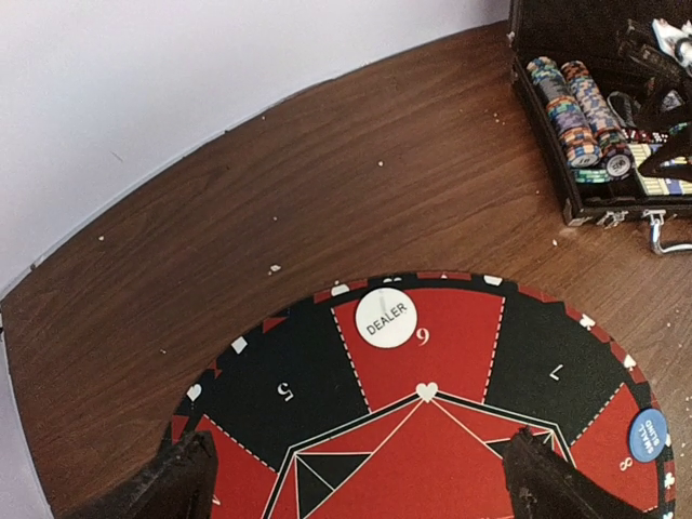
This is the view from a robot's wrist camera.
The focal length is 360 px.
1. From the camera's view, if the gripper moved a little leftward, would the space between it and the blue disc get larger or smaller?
larger
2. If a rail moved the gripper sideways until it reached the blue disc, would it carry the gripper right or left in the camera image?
right
